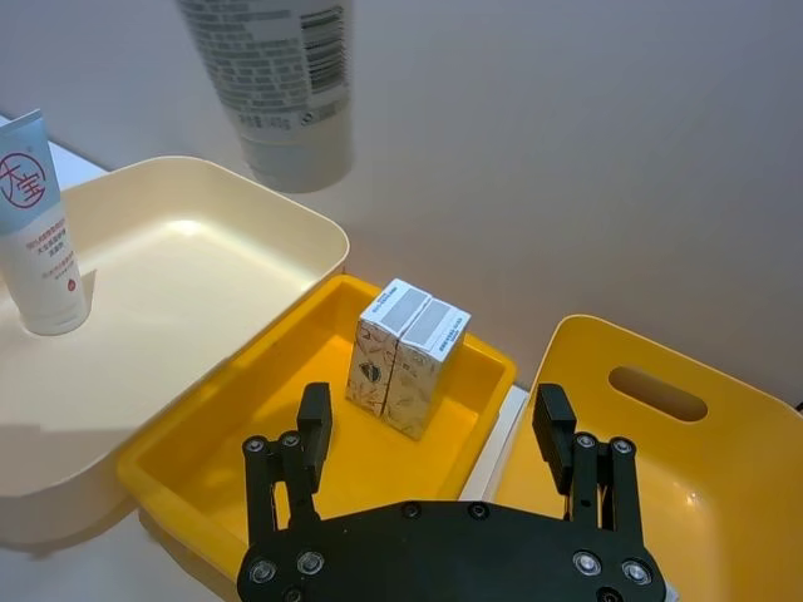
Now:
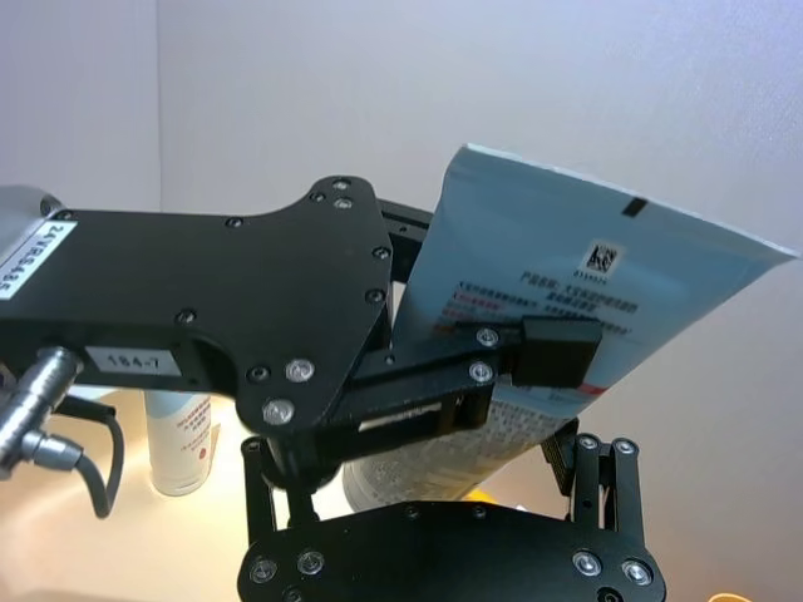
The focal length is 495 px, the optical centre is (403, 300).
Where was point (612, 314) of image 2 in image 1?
moved
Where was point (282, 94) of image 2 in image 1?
out of view
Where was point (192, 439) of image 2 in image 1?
[53, 266]
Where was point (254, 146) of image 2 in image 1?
out of view
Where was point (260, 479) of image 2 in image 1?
on the gripper
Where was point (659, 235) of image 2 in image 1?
moved
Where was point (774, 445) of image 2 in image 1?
[604, 165]
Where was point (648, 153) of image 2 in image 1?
out of view
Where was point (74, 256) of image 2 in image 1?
out of view
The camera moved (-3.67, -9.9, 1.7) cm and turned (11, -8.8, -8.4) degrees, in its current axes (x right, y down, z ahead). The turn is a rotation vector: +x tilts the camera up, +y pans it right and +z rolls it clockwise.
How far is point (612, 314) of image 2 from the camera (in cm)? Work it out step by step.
Match in image 1: it moved, so can't triangulate
Depth ≈ 11.4 cm
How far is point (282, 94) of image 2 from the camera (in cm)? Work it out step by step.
Match in image 1: out of view, so can't triangulate
Depth ≈ 51.4 cm
